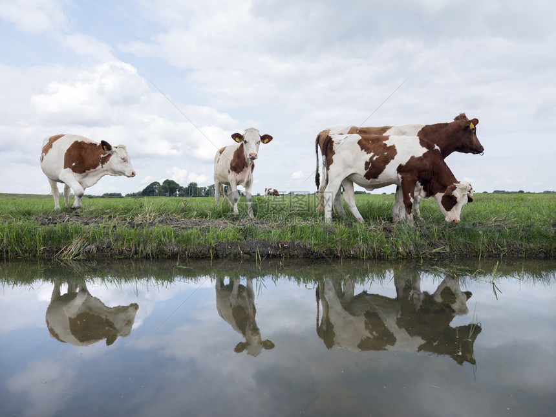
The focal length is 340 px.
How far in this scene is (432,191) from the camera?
693cm

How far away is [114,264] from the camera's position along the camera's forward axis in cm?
514

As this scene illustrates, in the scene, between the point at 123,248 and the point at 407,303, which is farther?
the point at 123,248

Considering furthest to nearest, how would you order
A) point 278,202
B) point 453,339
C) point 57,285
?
point 278,202 → point 57,285 → point 453,339

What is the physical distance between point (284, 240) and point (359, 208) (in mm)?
3813

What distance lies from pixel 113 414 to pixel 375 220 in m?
6.87

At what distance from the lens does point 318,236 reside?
5.75 metres

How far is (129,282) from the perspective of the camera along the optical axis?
163 inches

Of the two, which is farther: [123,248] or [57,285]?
[123,248]

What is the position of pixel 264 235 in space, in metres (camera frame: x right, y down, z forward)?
(-0.23, 0.47, 5.91)

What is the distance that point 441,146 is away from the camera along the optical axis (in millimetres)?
8234

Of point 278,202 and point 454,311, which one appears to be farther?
point 278,202

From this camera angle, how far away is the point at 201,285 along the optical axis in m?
3.98

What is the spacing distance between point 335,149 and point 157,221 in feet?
12.8

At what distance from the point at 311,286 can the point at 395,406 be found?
220 cm

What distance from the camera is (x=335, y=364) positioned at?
2098 millimetres

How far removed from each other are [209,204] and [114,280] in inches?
285

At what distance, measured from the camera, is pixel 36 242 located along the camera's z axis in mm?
5645

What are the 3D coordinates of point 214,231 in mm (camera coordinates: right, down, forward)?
(-1124, 403, 6039)

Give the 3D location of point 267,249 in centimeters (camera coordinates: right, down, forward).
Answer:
(-17, 68, 562)

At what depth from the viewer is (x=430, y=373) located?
2021 mm

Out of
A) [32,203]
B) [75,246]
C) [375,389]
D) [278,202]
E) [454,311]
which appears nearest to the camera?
[375,389]

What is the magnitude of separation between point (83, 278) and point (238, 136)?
17.5 feet
